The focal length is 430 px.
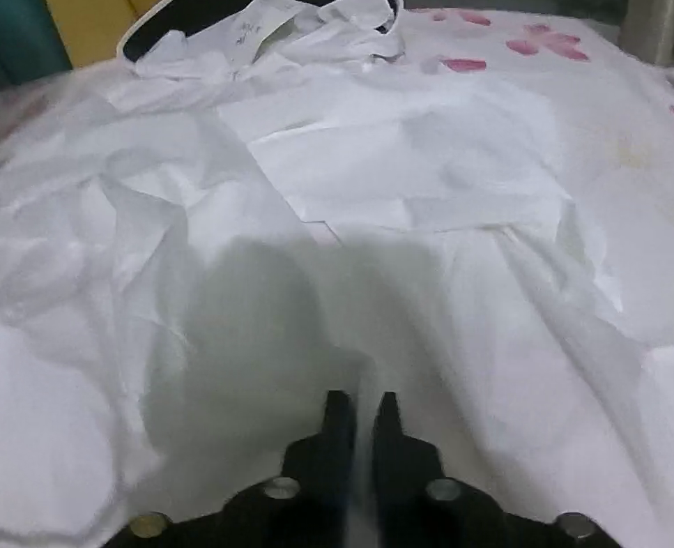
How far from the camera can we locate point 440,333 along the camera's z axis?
5.54 inches

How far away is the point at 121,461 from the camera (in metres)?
0.122

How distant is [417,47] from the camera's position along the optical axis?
1.107ft

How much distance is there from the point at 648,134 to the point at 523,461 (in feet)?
0.772

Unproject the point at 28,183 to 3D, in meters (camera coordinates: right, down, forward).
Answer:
(-0.244, -0.075, 0.270)

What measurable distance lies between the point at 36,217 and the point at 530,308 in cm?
29.0

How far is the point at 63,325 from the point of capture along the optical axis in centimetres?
16.5

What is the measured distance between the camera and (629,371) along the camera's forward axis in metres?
0.119

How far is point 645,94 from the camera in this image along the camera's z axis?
25.5 centimetres

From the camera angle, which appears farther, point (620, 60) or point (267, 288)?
point (620, 60)

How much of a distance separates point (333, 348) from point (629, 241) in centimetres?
13.7

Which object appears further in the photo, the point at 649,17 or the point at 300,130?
the point at 649,17

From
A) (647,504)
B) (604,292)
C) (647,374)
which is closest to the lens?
(647,504)

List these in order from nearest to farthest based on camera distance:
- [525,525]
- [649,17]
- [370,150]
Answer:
[525,525], [370,150], [649,17]

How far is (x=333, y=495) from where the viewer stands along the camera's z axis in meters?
0.076

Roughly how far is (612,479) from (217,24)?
0.472 meters

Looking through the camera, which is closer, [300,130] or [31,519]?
[31,519]

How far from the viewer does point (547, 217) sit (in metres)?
0.159

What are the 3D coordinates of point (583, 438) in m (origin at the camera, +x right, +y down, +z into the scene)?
(0.075, 0.049, 0.108)

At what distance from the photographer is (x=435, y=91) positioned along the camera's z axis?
23.8 centimetres

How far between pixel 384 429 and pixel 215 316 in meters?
0.084

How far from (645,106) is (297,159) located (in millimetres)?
259

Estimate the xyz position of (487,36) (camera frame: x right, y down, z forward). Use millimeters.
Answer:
(141, -232, 351)
